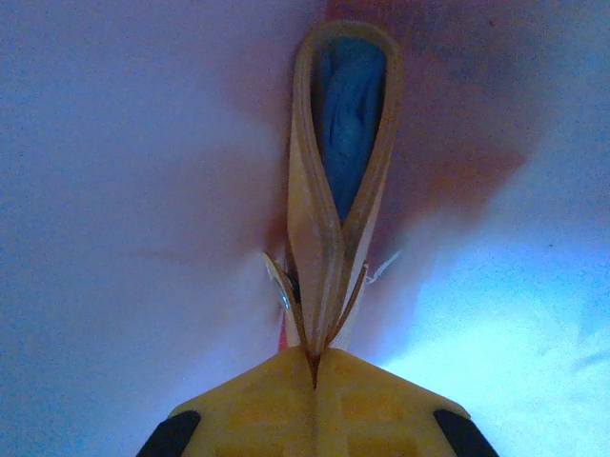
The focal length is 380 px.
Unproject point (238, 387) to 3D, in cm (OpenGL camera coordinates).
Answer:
(-1.3, -3.0, -7.2)

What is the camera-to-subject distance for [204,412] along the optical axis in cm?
6.4

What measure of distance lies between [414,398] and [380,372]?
0.01 metres

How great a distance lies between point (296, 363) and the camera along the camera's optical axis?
3.22 inches

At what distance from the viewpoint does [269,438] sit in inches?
2.27

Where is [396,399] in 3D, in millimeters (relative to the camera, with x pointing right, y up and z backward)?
(17, -30, -68)

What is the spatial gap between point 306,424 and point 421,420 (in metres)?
0.02

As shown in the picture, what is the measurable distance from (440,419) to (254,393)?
3.3cm

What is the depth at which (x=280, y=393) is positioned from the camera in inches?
2.77

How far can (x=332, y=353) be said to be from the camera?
86 millimetres

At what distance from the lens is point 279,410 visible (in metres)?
0.07

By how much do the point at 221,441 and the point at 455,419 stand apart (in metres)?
0.04

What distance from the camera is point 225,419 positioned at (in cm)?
6.2

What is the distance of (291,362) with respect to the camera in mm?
82
